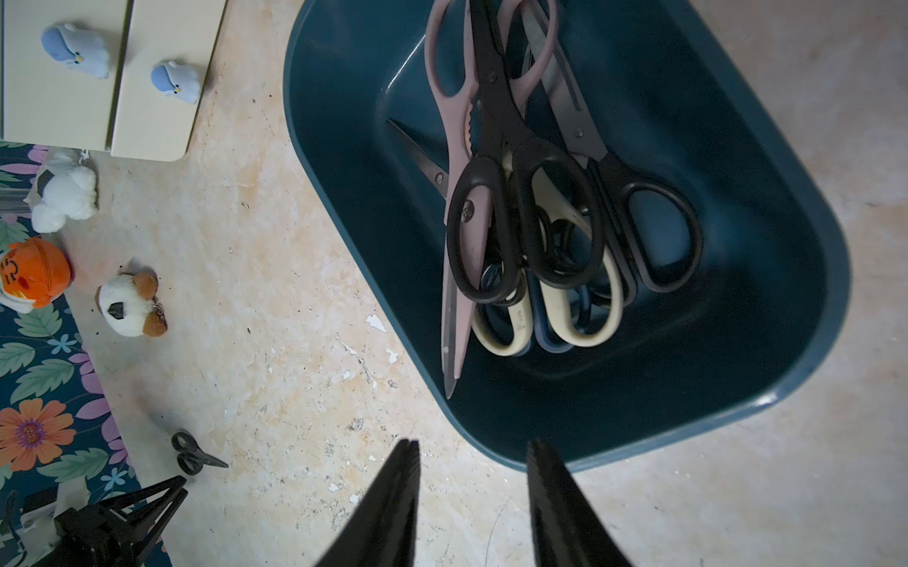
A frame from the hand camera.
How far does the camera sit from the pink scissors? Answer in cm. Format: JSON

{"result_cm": 17.1}

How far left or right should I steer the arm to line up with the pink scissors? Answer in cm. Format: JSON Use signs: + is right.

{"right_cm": -0.7}

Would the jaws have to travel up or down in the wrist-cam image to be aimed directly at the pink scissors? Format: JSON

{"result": "up"}

